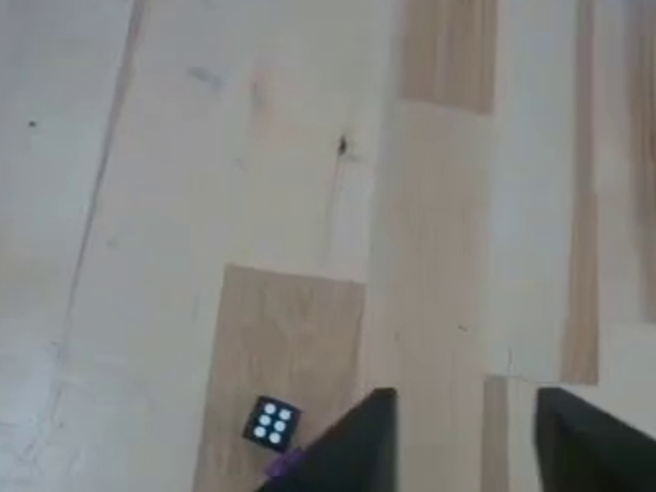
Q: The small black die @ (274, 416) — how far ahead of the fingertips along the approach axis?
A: The small black die @ (274, 416): 6.6 centimeters.
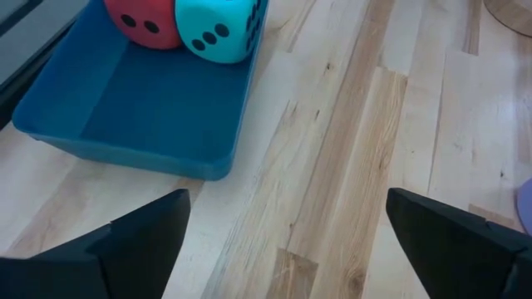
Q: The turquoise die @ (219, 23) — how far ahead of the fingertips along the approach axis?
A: The turquoise die @ (219, 23): 21.5 centimeters.
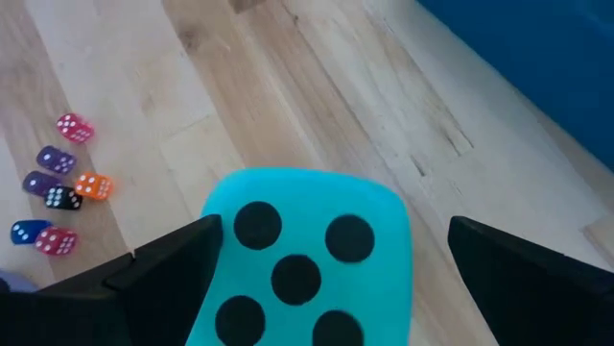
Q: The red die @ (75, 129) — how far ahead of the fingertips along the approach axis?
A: The red die @ (75, 129): 9.7 centimeters.
